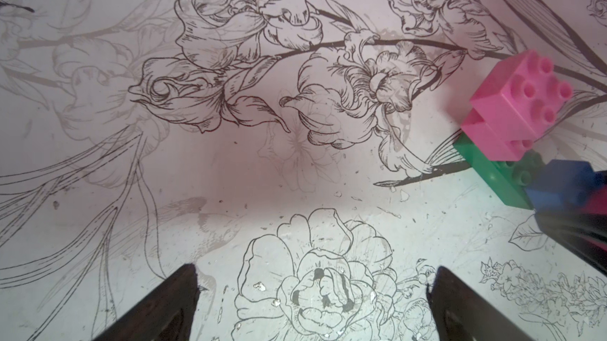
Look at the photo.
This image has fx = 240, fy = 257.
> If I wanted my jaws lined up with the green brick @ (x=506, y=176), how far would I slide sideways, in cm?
12.7 cm right or so.
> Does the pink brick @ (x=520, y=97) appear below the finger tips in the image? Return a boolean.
False.
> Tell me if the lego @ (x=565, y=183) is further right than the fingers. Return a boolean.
true
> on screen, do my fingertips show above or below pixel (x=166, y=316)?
In the photo, the fingertips are above pixel (x=166, y=316).
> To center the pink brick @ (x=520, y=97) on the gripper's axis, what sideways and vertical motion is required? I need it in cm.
The gripper should go 10.1 cm right and 5.5 cm up.
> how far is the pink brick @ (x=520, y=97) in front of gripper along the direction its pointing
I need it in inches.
Approx. 2.0 in.
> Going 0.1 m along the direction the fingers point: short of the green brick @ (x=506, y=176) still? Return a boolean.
false
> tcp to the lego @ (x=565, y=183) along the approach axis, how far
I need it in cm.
About 5.4 cm along the axis.
